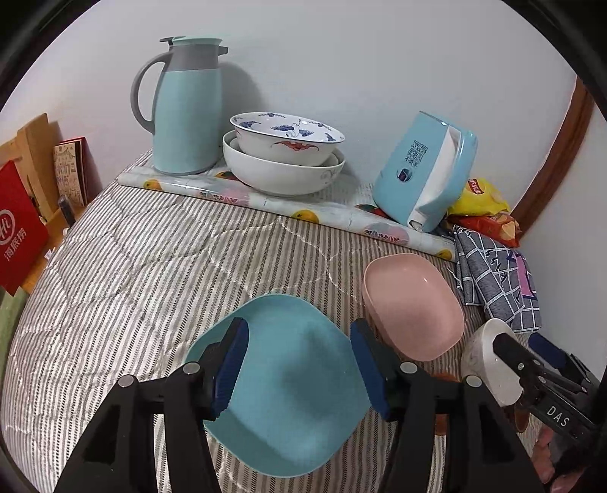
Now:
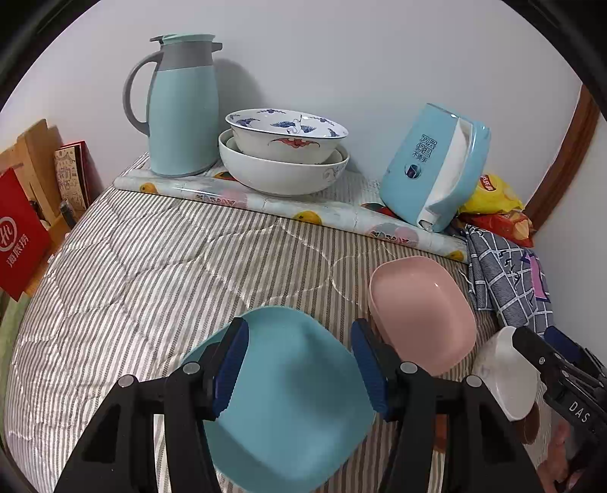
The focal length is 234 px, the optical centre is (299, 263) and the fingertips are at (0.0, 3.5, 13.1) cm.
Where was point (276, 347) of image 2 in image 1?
[278, 333]
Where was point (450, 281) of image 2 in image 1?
[439, 277]
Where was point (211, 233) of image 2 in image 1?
[214, 228]
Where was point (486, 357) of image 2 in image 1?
[474, 346]
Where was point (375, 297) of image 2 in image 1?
[369, 289]
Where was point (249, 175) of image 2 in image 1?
[251, 175]
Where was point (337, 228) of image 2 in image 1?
[333, 226]
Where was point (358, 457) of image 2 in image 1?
[358, 436]
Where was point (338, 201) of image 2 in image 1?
[334, 202]
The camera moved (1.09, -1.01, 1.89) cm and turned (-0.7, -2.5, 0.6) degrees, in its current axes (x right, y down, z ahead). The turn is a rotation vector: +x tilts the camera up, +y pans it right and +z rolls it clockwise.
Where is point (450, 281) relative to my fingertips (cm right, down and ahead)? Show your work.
Same point in image 1: (439, 277)
Lens distortion: too large to triangulate
Depth by eye ~ 26.2 cm
Right of the camera ~ 20.0 cm
Down from the camera ~ 2.3 cm
Offset = (right, down, depth) - fingertips = (20.0, 2.3, 26.2) - (0.0, 3.5, 13.1) = (20.0, -1.2, 13.1) cm
If I closed now, would that point be between the fingertips? no
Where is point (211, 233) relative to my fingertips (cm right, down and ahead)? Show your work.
Same point in image 1: (214, 228)
Lens distortion: small
With the camera's turn undone = (214, 228) rotated by (0.7, 2.5, -0.6) degrees = (225, 226)
Disparity in x = 225 - 211 = 14 px
Pixels from centre = 225 - 299 = -74 px
Depth = (focal length * move right - pixels from centre * move ahead) / disparity = (234 * 1.09 - (-74) * 1.89) / 14 = (255.06 - (-139.86)) / 14 = 394.92 / 14 = 28.2 cm
Right of the camera ~ -11.3 cm
Down from the camera ~ -3.9 cm
Offset = (right, down, depth) - fingertips = (-11.3, -3.9, 28.2) - (0.0, 3.5, 13.1) = (-11.3, -7.4, 15.1) cm
If I closed now, would that point be between the fingertips? no
